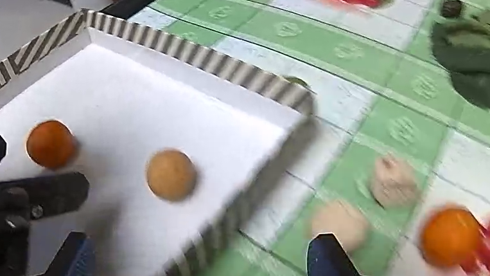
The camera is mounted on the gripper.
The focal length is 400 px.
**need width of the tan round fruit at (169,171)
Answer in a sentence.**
Edge to edge, the tan round fruit at (169,171) spans 0.026 meters.

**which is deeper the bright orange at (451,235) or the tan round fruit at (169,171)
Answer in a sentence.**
Comparing the tan round fruit at (169,171) and the bright orange at (451,235), the more distant object is the tan round fruit.

